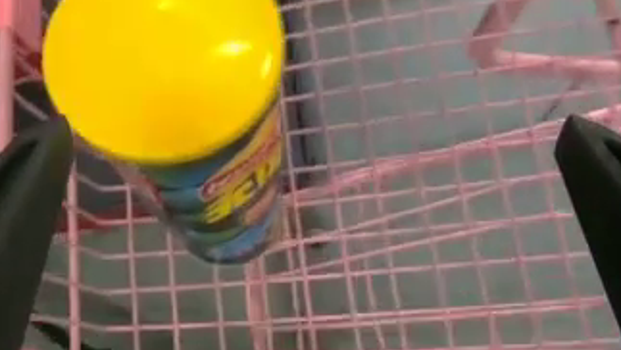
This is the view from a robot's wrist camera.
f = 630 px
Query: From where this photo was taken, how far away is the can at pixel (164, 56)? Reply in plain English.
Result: The can at pixel (164, 56) sits about 17.0 cm away.
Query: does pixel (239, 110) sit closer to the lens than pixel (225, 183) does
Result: yes
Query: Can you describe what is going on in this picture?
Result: A cylindrical container with a yellow lid and a dark, colorful label sits in a pink wire basket or cart. Two black gripper fingers come in from the left and right edges. A plain grayish-green surface shows through the wire mesh.
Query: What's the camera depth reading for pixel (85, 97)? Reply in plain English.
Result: Depth: 17.0 cm.
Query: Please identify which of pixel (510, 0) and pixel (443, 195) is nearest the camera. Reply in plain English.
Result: Pixel (510, 0) is the nearer one.
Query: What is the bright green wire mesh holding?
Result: The wire mesh is pink, not bright green, and it holds a cylindrical container.
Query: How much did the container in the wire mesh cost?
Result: The photo doesn't show its price, so I can't tell.
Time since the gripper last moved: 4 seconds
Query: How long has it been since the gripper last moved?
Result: 4 seconds
